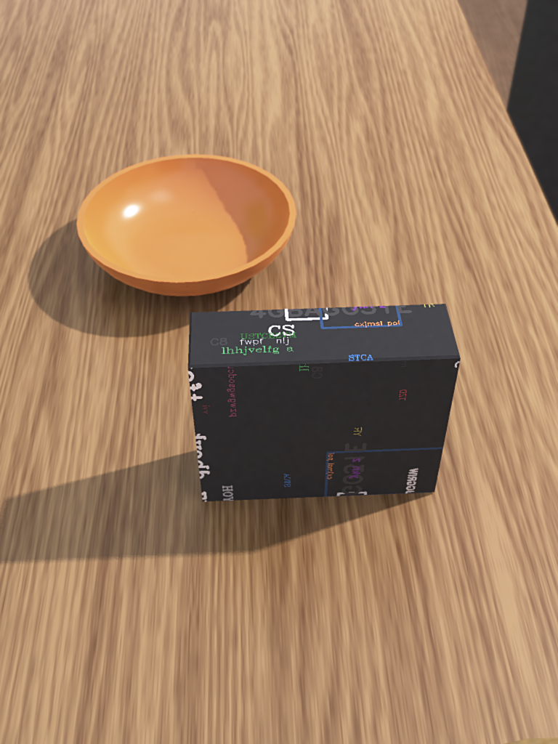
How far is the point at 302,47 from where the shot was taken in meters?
0.62

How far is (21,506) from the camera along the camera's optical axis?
0.34m

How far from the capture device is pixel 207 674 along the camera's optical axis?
294mm

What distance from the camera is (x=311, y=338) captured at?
300mm

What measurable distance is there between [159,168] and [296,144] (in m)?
0.10

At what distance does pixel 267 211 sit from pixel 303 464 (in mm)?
173

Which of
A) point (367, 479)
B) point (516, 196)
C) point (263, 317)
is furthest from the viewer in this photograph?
point (516, 196)

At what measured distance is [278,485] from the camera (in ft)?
1.11

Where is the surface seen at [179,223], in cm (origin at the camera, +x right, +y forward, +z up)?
(-5.2, 46.6, 7.8)

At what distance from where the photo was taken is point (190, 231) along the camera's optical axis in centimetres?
46.1

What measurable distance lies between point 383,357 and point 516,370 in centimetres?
12.3

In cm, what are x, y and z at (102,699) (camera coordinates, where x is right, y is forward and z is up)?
(-5.7, 28.8, -10.6)

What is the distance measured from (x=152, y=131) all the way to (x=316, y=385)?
296 mm

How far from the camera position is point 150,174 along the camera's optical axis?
0.47 meters

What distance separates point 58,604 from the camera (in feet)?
1.03

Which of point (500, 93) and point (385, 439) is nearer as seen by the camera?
point (385, 439)

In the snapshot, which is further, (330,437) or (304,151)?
(304,151)
